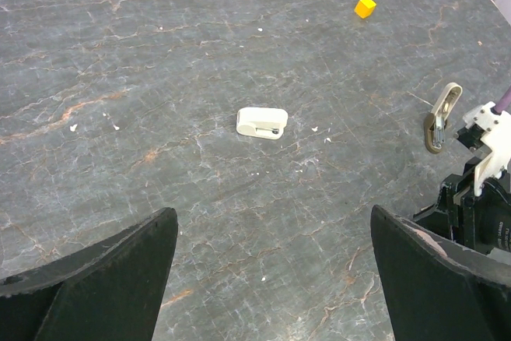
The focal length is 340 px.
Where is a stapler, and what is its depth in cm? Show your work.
Position in the image: (261, 123)
Opposite edges: (236, 119), (286, 125)
Span in pixels = sqrt((286 - 236)^2 + (125 - 119)^2) = 50 px
Actual span ≈ 6.6 cm
Depth = focal length * actual span / span in pixels = 340 * 6.6 / 50 = 44.9 cm
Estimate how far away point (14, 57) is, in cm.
42.1
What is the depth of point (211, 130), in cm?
44.8
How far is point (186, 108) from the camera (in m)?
0.453
